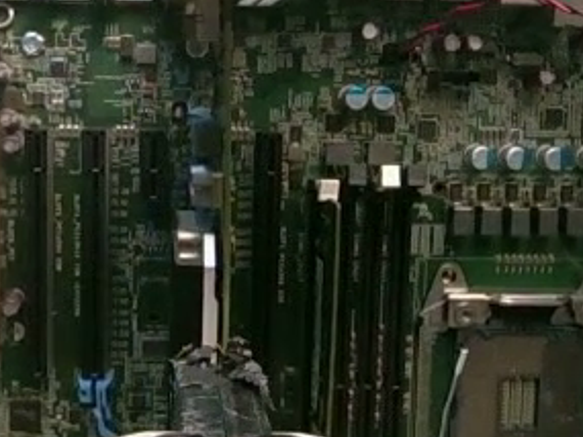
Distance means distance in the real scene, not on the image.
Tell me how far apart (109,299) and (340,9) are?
13.3 centimetres

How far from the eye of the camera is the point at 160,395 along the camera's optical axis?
0.988 ft

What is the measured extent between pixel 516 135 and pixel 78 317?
17.2 cm

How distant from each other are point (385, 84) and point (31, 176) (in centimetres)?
13.0

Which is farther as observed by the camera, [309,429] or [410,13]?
[309,429]

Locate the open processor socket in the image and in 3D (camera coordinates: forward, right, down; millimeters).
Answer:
(520, 397), at (319, 83, 65)

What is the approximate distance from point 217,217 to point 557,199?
139mm

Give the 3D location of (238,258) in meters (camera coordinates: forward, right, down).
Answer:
(0.295, -0.020, 0.014)

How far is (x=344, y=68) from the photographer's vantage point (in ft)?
0.949

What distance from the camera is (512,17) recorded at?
293mm

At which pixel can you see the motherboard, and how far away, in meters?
[506,152], 0.300 meters

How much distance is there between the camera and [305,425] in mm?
307

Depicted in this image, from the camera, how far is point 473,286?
1.016 ft

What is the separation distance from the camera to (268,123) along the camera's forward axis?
0.947ft

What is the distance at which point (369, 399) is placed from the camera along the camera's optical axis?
1.014 feet

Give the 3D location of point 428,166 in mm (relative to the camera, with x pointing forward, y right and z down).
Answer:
(300, 49, -19)

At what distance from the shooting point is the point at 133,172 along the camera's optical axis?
28.5 centimetres

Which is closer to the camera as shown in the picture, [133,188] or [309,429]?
[133,188]
